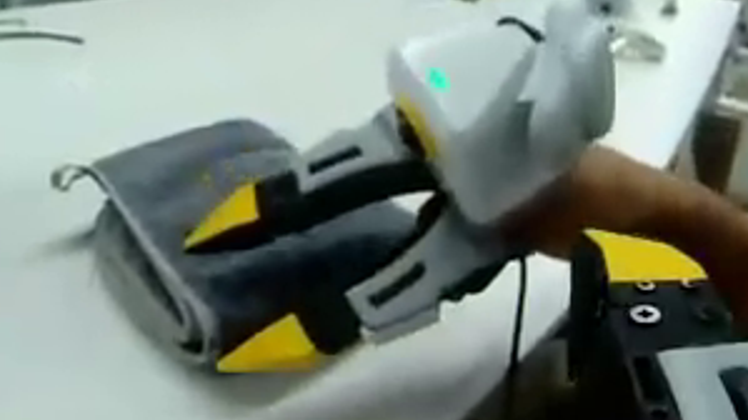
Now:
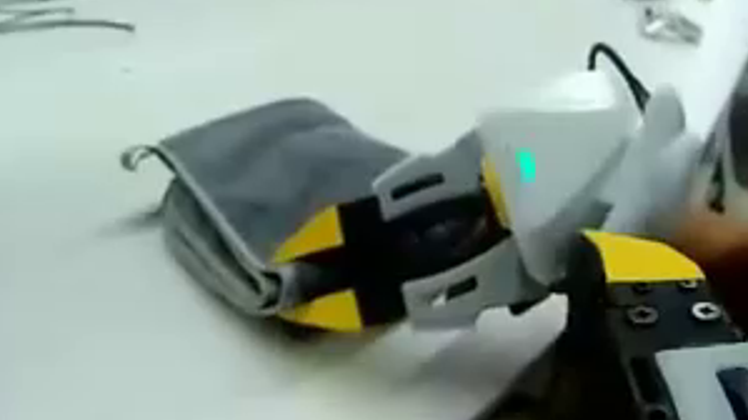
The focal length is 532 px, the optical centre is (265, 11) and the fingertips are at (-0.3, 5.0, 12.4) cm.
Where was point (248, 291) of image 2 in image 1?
[175, 321]
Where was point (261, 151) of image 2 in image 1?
[196, 174]
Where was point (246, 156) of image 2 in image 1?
[180, 179]
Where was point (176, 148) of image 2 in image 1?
[109, 169]
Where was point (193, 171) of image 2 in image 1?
[124, 194]
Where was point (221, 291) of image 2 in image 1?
[149, 321]
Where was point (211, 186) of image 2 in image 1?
[141, 210]
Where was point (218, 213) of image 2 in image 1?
[147, 239]
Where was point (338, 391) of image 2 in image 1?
out of view
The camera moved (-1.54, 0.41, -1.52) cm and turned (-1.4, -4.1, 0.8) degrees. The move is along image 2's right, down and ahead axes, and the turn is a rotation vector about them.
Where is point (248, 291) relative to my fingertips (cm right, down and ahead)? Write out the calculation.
Same point in image 1: (175, 321)
Lens distortion: too large to triangulate
Depth by eye ≈ 26.3 cm
Right of the camera ≈ -0.9 cm
Down from the camera ≈ 15.3 cm
From the fingertips = (right, down, depth) − fingertips = (-0.9, 15.3, 26.3) − (-0.3, 5.0, 12.4) = (-0.6, 10.3, 13.9) cm
Would closing now pinch that exact spot? no
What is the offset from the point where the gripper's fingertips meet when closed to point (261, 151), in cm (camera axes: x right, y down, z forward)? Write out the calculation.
Same point in image 1: (196, 174)
Lens distortion: too large to triangulate
Depth by eye ≈ 37.0 cm
Right of the camera ≈ -0.3 cm
Down from the camera ≈ 9.9 cm
From the fingertips = (right, down, depth) − fingertips = (-0.3, 9.9, 37.0) − (-0.3, 5.0, 12.4) = (0.0, 4.9, 24.6) cm
Would closing now pinch that exact spot? no
